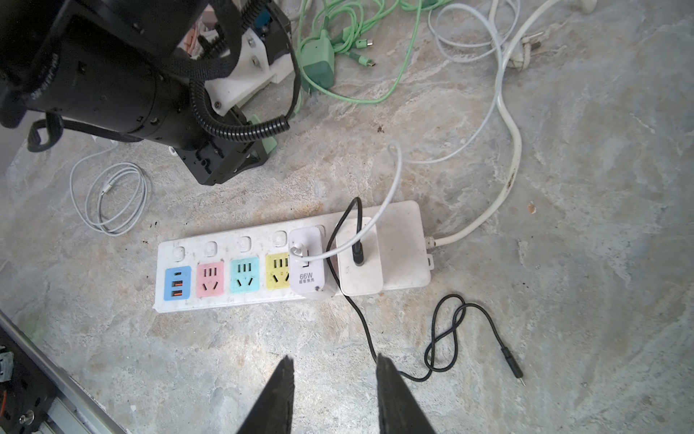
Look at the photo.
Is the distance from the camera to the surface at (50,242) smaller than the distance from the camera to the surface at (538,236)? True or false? False.
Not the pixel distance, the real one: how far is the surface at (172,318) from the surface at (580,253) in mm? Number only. 451
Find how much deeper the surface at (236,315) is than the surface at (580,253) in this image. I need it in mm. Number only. 61
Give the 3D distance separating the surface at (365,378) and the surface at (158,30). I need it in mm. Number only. 303
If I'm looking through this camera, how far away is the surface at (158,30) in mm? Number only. 146
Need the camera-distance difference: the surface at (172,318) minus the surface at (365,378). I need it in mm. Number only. 61
